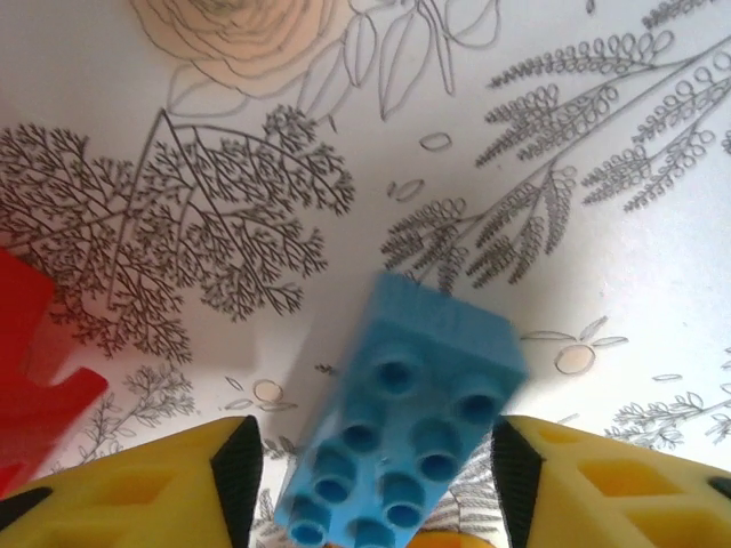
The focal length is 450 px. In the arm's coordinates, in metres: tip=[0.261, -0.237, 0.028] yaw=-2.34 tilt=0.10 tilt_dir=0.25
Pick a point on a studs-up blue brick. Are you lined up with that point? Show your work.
Studs-up blue brick: pixel (432, 368)
Going straight down, the gripper lands at: (377, 437)
Offset right in the picture ≈ 0.010 m
Offset up in the picture ≈ 0.020 m
Picture right, in the arm's axes = (cos(yaw), sin(yaw)) = (cos(-2.34), sin(-2.34)) = (-0.696, -0.718)
Picture up, in the arm's axes = (-sin(yaw), cos(yaw)) = (0.718, -0.696)
Move = offset right · picture right + offset up · picture up = 0.010 · (-0.696, -0.718) + 0.020 · (0.718, -0.696) = (0.007, -0.021) m
New position = tip + move = (0.261, -0.237) + (0.007, -0.021) = (0.268, -0.258) m
Distance to move = √(0.007² + (-0.021)²) = 0.022 m
Lined up (within 0.02 m)? 0.022 ≥ 0.02, so no
